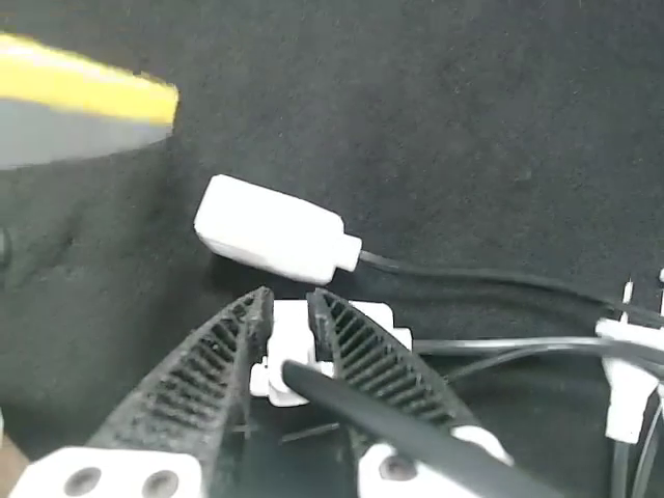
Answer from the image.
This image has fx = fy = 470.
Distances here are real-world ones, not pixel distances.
(1) Tell me the distance between the point at [201, 378] and the point at [633, 441].
Solution: About 14.4 centimetres.
(2) Depth of the point at [259, 24] from the viewer?
Solution: About 21.6 centimetres.
(3) With the point at [201, 378] as zero, what's the depth of the point at [633, 441]?
Solution: About 6.0 centimetres.
(4) which one closer to camera, the point at [609, 420] or the point at [219, 388]?
Solution: The point at [219, 388].
